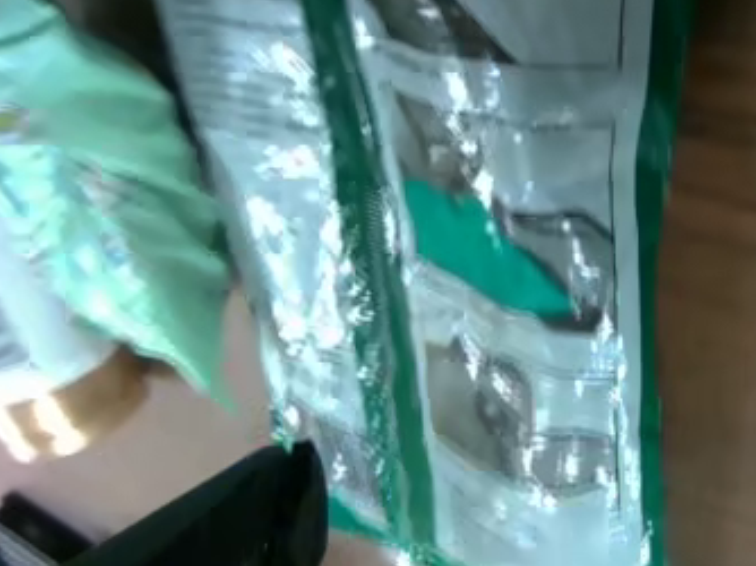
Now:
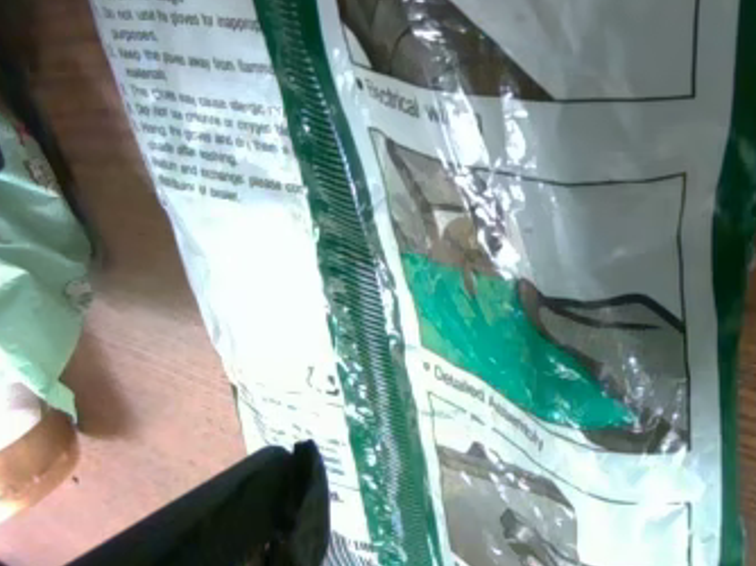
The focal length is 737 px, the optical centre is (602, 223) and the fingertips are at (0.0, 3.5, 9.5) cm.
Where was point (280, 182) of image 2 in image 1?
[306, 124]
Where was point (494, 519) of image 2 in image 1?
[468, 399]
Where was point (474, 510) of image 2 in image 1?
[452, 393]
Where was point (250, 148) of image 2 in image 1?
[283, 96]
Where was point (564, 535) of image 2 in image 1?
[522, 405]
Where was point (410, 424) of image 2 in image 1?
[404, 328]
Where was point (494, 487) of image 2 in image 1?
[468, 373]
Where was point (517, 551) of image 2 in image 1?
[485, 423]
